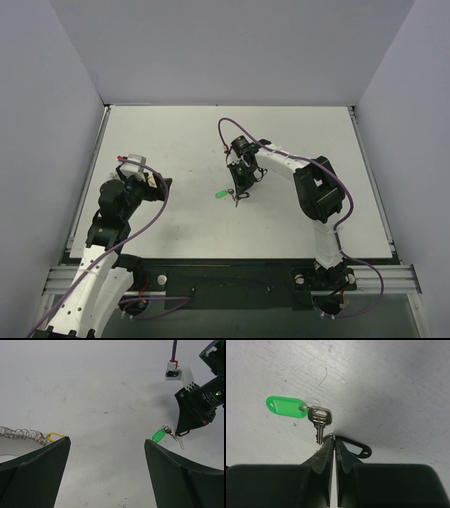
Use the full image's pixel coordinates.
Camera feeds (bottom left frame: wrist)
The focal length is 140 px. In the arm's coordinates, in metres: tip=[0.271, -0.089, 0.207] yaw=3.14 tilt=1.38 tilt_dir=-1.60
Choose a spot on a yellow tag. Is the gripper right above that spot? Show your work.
Yellow tag: at (54, 436)
Spot straight below the gripper: (96, 471)
Gap right in the image ≈ -0.109 m
Gap up in the image ≈ 0.079 m
Image right, in the arm's axes = (cos(yaw), sin(yaw)) = (cos(3.14), sin(3.14)) = (-1.000, 0.002)
Image up, in the arm's axes = (-sin(yaw), cos(yaw)) = (-0.002, -1.000)
Move = gap right * image right + gap up * image up = -0.109 * (-1.000, 0.002) + 0.079 * (-0.002, -1.000) = (0.109, -0.079) m
New position = tip + move = (0.271, -0.089) + (0.109, -0.079) = (0.380, -0.168) m
Length of the move = sqrt(0.109^2 + (-0.079)^2) = 0.135 m
Lined up (within 0.02 m)? 0.135 >= 0.02, so no
